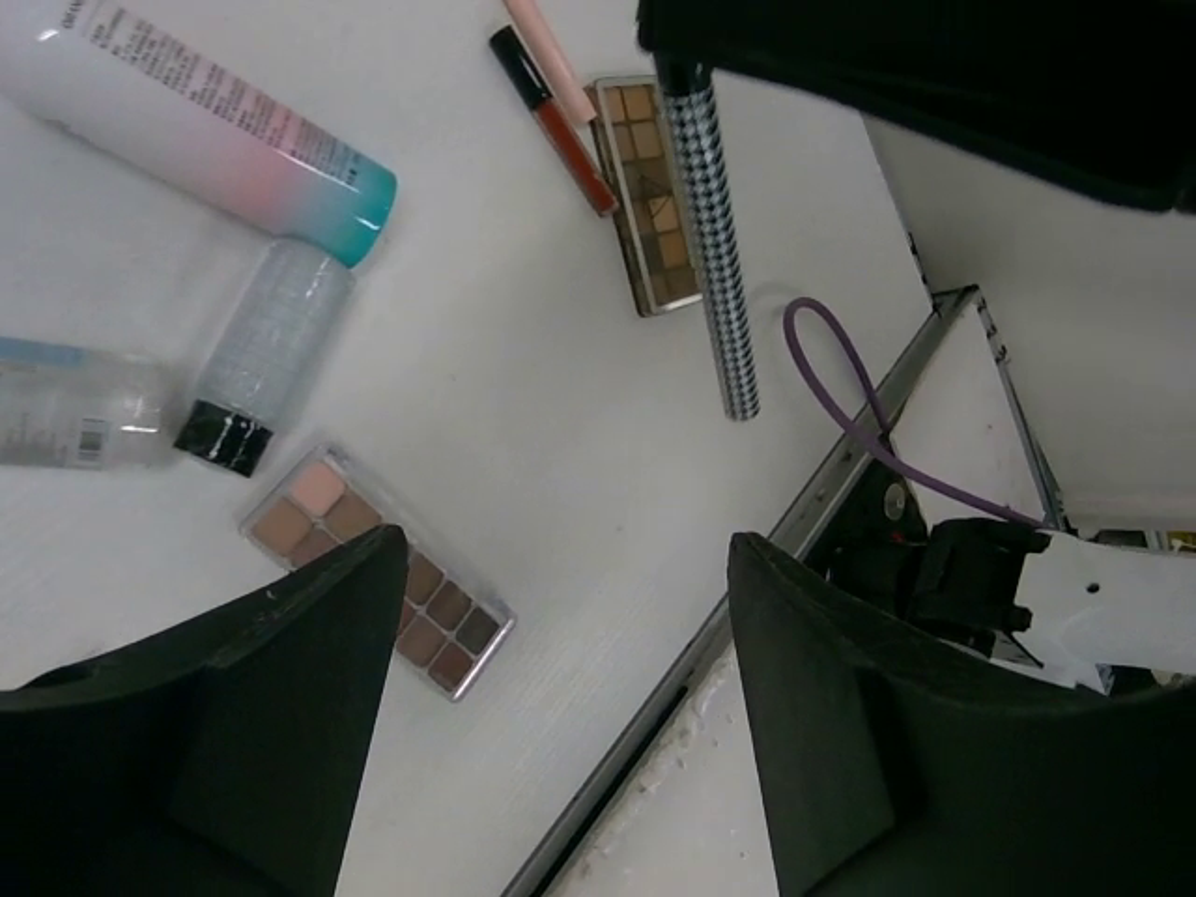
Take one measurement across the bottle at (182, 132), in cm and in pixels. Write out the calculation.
True size ≈ 4.3 cm
Edge pixels: (159, 178), (216, 66)
Size in pixels = √((216 − 159)² + (178 − 66)²) = 126 px
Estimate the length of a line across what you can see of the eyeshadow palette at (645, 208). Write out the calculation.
True size ≈ 12.8 cm
Edge pixels: (618, 79), (668, 311)
Size in pixels = √((668 − 618)² + (311 − 79)²) = 237 px
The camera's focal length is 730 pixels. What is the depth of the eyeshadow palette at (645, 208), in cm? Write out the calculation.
Distance from the camera = focal length × true size ÷ size in pixels = 730 × 12.8 ÷ 237 = 39.4 cm
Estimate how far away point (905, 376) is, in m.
0.592
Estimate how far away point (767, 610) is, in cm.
11.6
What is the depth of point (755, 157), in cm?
47.2
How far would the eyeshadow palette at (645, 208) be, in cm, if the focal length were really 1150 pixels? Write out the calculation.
Distance from the camera = focal length × true size ÷ size in pixels = 1150 × 12.8 ÷ 237 = 62.1 cm
